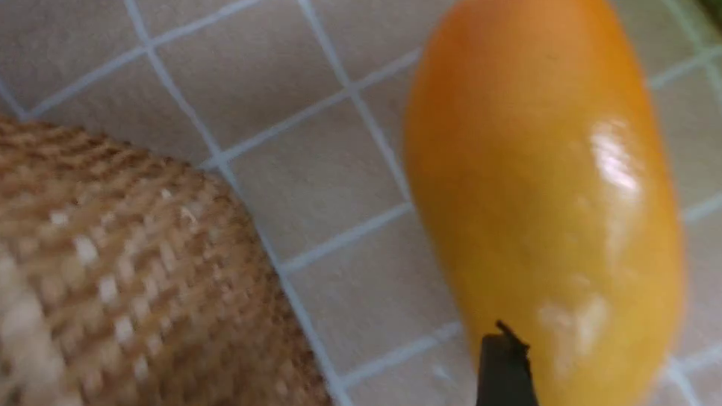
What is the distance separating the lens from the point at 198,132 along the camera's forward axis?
22.3 centimetres

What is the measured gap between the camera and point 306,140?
0.219 metres

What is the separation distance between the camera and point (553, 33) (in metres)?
0.159

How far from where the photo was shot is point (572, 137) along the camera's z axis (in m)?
0.152

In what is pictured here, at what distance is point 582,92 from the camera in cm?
15.5

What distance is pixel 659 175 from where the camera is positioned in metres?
0.161

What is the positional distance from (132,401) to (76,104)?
0.136 metres

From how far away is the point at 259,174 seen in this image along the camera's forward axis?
22.0 centimetres

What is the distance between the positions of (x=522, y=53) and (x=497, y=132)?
20 millimetres

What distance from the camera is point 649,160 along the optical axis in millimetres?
158

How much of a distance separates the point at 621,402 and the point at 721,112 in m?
0.099

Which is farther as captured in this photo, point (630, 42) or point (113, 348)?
point (630, 42)

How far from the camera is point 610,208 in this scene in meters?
0.150

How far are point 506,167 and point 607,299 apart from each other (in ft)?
0.126

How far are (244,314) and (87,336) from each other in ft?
0.205

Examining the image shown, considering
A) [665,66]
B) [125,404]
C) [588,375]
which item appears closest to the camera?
[125,404]

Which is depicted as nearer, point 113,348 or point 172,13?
point 113,348

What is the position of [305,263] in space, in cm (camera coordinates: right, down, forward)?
(-1.8, 1.9, 21.7)

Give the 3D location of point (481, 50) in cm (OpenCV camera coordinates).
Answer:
(2.9, -3.7, 16.1)

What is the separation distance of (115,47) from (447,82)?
12.1 cm

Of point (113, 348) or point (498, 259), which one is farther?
point (498, 259)

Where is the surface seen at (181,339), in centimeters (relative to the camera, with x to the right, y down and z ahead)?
(-3.8, 2.9, 14.6)

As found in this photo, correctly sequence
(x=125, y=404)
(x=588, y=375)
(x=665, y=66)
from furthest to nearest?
(x=665, y=66), (x=588, y=375), (x=125, y=404)
